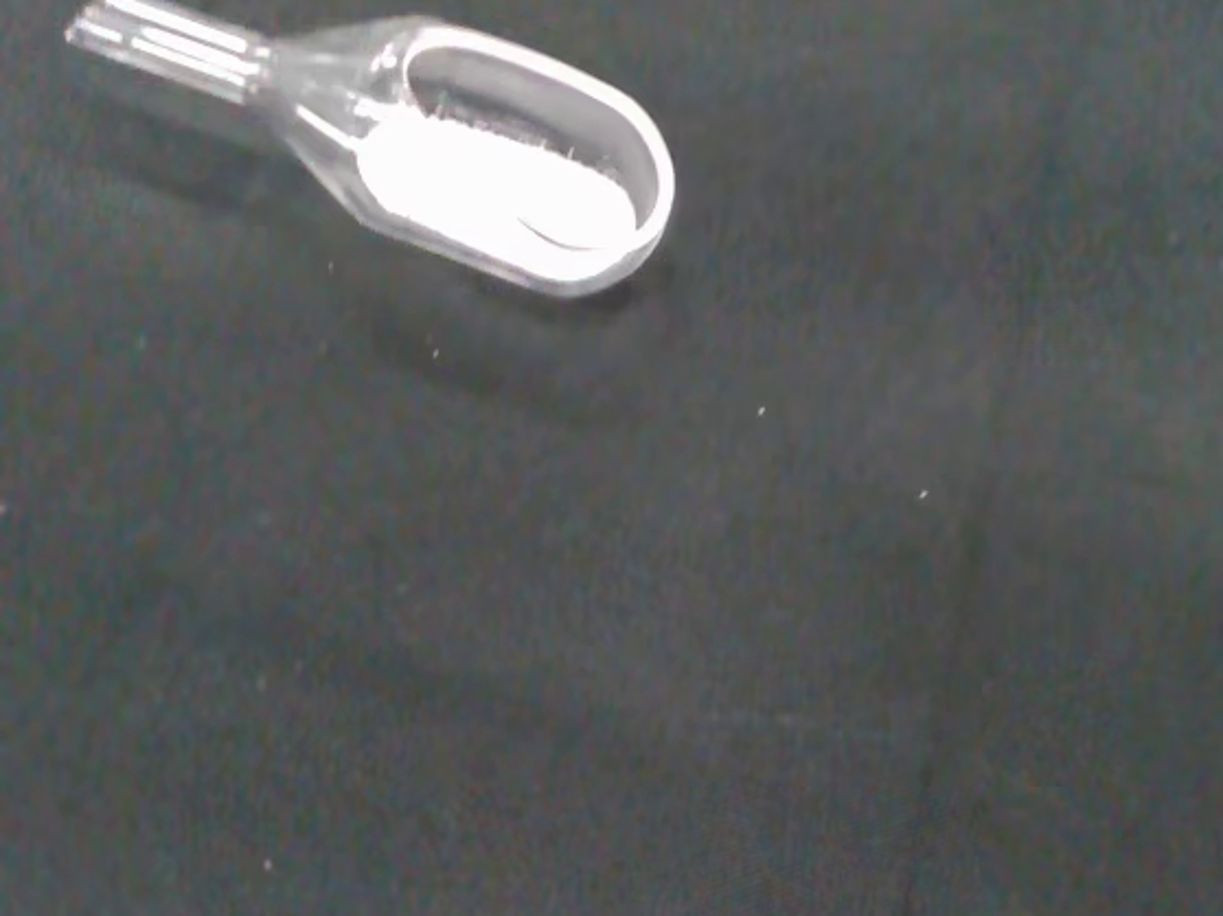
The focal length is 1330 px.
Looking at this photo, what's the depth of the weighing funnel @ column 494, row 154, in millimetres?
The depth is 225 millimetres.
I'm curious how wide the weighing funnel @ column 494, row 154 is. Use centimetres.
Just about 3.2 centimetres.
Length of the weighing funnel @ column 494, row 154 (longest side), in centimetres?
10.9 centimetres, roughly.
